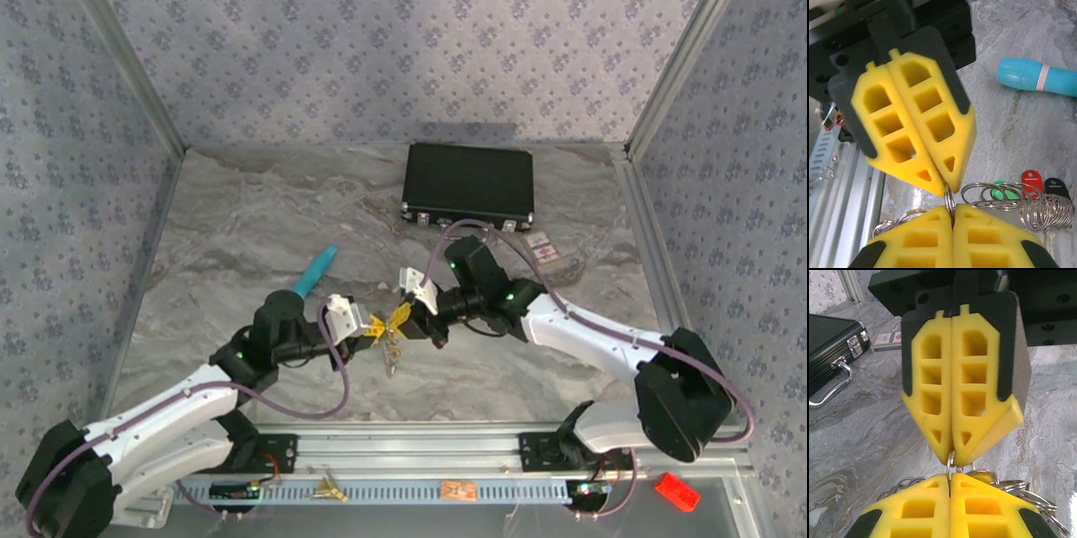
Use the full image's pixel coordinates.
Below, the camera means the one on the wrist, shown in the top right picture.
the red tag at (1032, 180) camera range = 0.24 metres
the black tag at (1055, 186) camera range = 0.23 metres
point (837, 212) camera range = 0.29 metres
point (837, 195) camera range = 0.31 metres
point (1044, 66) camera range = 0.29 metres
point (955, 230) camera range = 0.07 metres
